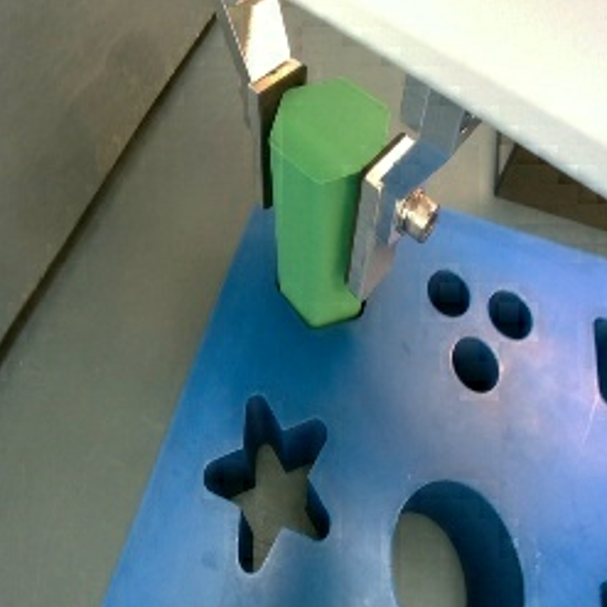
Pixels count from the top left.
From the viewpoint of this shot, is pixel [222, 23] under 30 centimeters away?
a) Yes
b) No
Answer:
a
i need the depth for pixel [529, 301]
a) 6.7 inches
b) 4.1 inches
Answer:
a
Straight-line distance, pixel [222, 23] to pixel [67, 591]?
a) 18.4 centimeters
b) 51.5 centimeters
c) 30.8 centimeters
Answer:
a
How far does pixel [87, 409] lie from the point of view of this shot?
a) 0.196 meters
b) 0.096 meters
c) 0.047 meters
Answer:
a
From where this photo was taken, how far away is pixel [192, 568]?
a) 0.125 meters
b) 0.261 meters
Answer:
a
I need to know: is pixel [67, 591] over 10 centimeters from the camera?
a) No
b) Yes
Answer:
b
